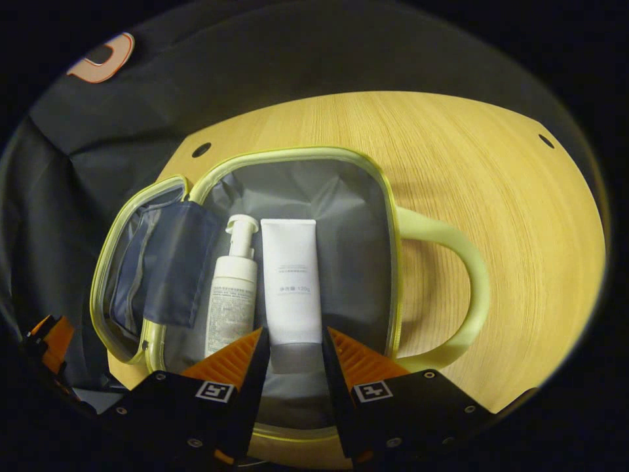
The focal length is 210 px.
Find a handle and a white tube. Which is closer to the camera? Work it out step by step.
Handle: at (419, 228), depth ≈ 13.9 cm
White tube: at (288, 235), depth ≈ 17.9 cm
Depths: 13.9 < 17.9
Closer to the camera: handle
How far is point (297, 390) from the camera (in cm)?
14.6
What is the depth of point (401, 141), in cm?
24.0
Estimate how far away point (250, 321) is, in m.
0.166
